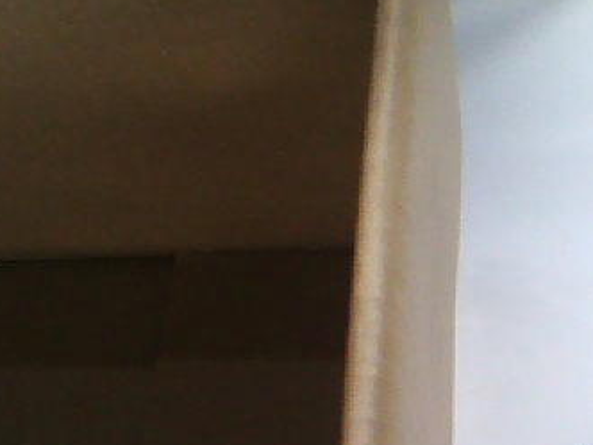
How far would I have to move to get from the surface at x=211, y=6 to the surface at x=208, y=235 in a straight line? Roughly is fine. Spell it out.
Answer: seven inches
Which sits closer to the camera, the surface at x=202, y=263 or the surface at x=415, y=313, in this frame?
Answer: the surface at x=415, y=313
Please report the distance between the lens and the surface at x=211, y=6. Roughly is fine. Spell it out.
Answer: twelve inches
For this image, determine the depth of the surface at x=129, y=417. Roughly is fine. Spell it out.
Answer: seventeen inches
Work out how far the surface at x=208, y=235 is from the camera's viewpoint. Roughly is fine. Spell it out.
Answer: eighteen inches
